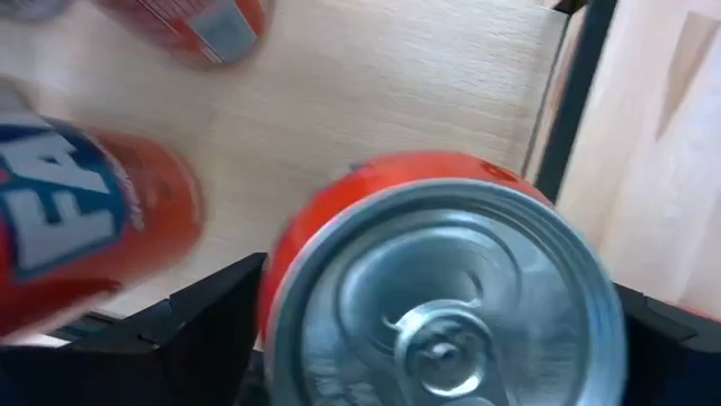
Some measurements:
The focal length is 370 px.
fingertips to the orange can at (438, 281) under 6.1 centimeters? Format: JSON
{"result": true}

